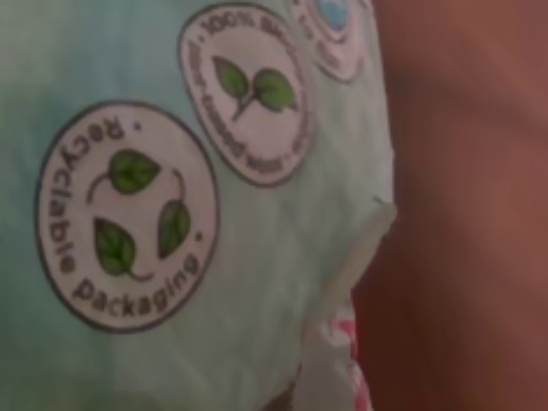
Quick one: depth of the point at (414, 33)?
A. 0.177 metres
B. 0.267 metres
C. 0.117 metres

B

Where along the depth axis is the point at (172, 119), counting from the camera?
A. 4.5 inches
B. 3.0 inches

B

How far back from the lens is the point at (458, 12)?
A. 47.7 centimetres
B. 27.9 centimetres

B

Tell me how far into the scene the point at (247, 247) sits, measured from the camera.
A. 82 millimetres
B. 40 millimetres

A

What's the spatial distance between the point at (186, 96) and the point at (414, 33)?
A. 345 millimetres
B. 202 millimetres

B

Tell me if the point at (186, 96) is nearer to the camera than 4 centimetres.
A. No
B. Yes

A

